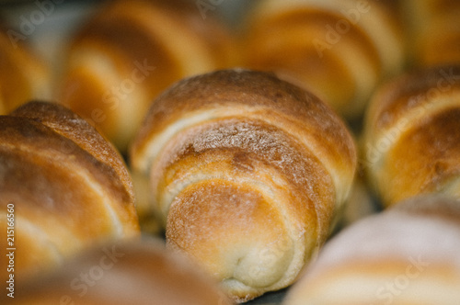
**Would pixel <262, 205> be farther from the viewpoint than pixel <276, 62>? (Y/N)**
N

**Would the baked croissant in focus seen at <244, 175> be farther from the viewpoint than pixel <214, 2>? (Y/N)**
N

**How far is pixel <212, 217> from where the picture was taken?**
About 261 mm

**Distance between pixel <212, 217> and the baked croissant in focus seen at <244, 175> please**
About 17 mm

